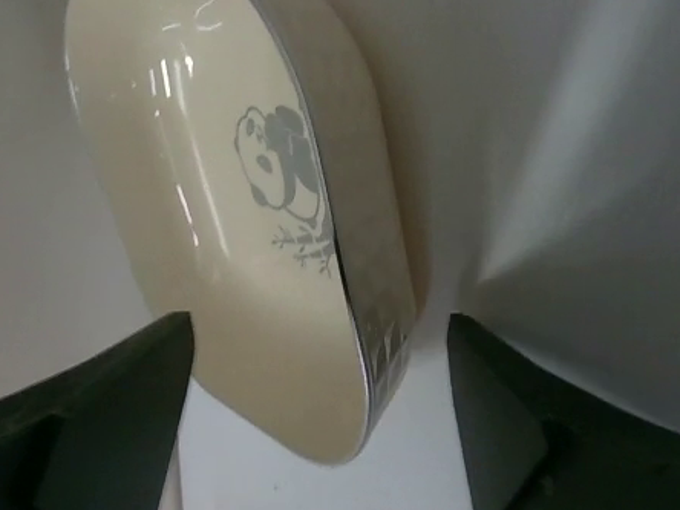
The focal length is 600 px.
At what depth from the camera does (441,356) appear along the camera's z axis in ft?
0.534

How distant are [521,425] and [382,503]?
5.85 inches

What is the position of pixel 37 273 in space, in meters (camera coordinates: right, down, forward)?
(-0.133, 0.008, 0.264)

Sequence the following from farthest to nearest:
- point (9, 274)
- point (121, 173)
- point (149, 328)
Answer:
point (9, 274)
point (121, 173)
point (149, 328)

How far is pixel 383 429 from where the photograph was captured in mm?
199

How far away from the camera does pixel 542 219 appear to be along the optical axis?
0.121 meters

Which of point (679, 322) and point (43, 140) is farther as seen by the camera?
point (43, 140)

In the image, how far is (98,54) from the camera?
0.617 ft

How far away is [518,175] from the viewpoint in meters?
0.121

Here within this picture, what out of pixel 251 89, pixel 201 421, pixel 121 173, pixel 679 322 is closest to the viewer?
pixel 679 322

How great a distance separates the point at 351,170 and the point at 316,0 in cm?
3.8

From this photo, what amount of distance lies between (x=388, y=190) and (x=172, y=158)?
0.354 feet

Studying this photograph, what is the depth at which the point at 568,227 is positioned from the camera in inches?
4.60

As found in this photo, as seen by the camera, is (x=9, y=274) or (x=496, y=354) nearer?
(x=496, y=354)

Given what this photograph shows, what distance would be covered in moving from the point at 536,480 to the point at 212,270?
0.533ft

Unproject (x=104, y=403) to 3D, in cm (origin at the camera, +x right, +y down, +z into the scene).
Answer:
(-3.7, 2.3, 9.5)

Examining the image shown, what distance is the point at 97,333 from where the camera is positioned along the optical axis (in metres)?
0.314

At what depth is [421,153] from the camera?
140 millimetres

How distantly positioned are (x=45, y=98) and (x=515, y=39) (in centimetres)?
17.7

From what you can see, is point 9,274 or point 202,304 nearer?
point 202,304

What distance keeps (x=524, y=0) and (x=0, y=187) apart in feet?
0.669

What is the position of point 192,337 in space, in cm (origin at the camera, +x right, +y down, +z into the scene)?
(-3.6, 2.0, 14.8)

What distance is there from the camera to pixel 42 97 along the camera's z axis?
0.711ft
